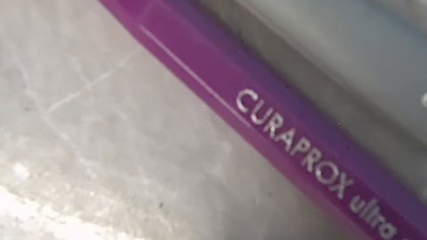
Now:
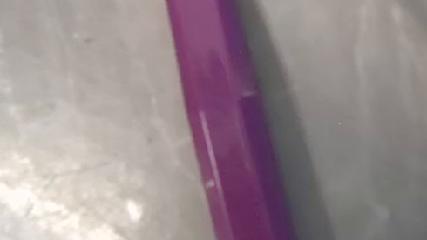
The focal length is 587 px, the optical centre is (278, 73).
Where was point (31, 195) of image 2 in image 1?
out of view
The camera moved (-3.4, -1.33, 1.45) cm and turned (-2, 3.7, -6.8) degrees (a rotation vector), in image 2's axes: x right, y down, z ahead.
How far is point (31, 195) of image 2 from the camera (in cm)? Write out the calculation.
In image 1: out of view, so can't triangulate
Depth ≈ 9.4 cm
